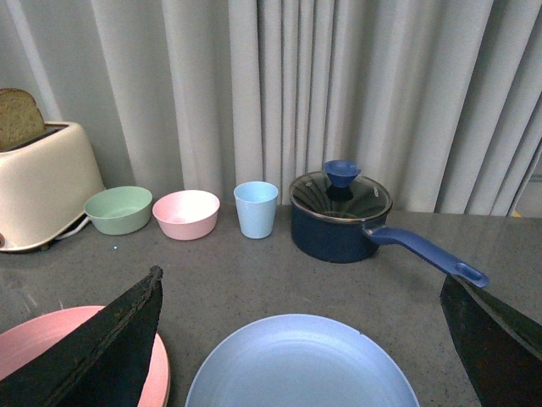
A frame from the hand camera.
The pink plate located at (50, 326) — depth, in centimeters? Roughly 39.3 cm from the viewpoint.
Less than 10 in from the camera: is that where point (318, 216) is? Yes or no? No.
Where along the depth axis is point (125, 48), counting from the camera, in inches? It's 22.0 in away.
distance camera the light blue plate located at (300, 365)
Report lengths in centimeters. Around 37.7 cm.
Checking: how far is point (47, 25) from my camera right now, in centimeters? Depth: 55.3 cm.
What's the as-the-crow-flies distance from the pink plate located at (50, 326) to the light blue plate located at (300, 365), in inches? They're about 11.6 in apart.
